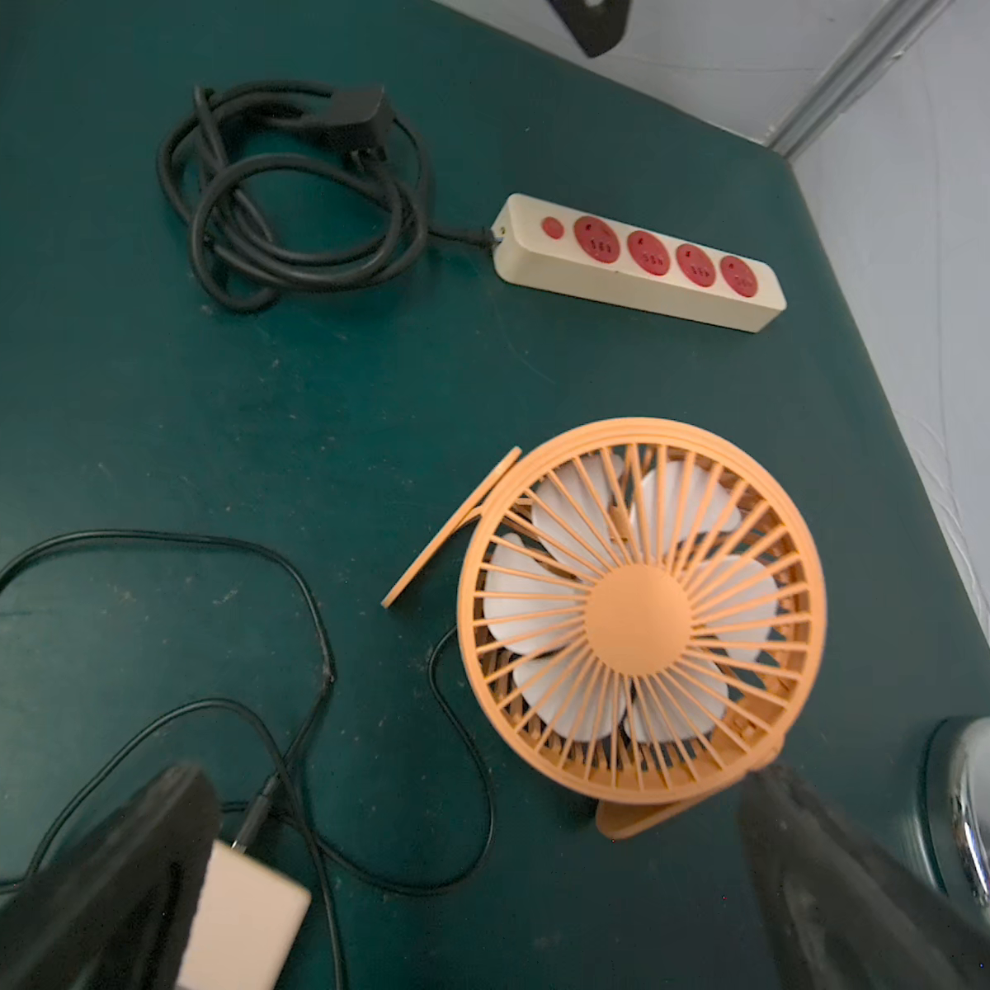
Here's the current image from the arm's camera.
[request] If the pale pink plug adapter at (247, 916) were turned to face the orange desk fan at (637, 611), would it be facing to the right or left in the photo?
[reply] right
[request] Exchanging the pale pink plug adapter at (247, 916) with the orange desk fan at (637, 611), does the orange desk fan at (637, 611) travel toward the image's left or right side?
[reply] left
